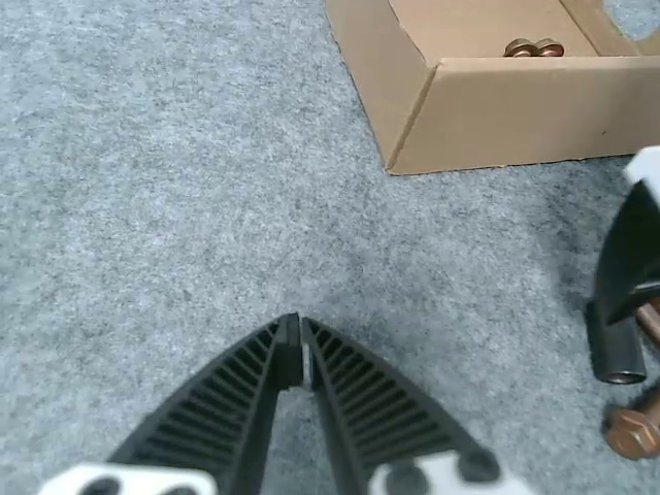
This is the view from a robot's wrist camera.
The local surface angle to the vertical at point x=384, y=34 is 3°.
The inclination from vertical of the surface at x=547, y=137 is 2°.
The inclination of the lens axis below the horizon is 59°.
